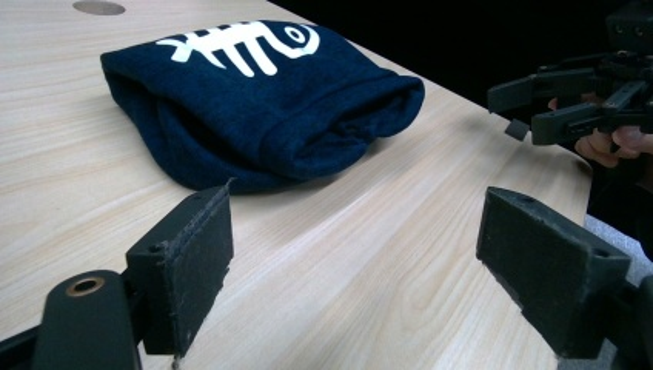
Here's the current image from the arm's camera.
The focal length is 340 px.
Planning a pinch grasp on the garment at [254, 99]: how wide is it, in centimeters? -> 19.9 cm
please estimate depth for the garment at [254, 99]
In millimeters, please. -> 221 mm
